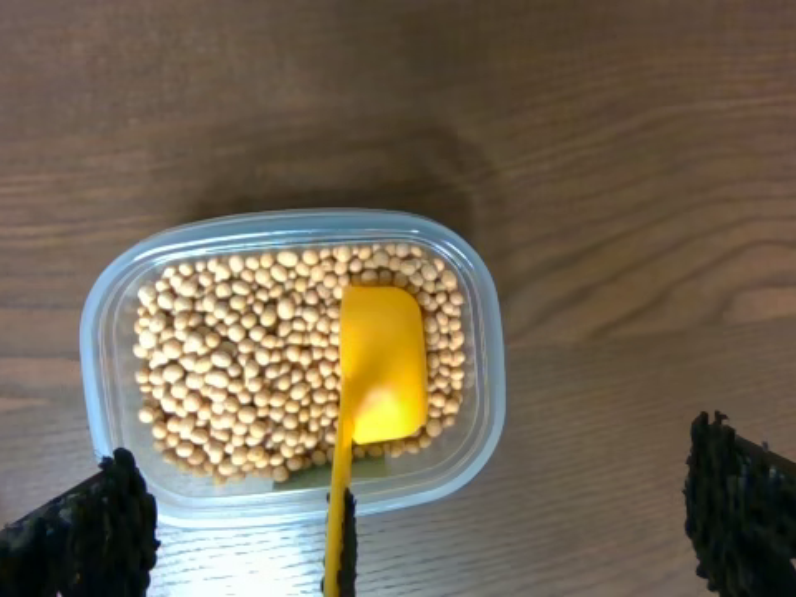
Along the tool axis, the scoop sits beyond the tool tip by 11.3 cm.
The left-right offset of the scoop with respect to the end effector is 0.8 cm left.
